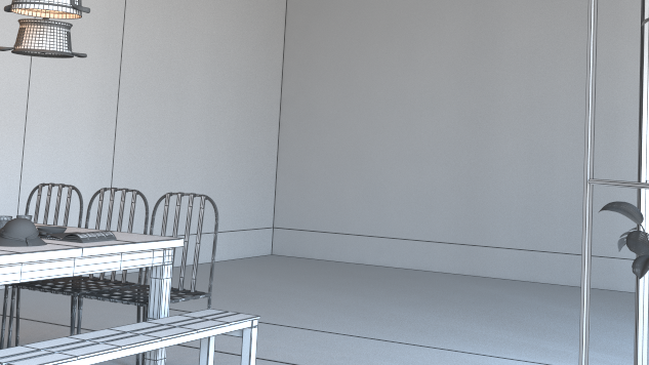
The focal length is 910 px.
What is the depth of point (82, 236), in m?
4.12
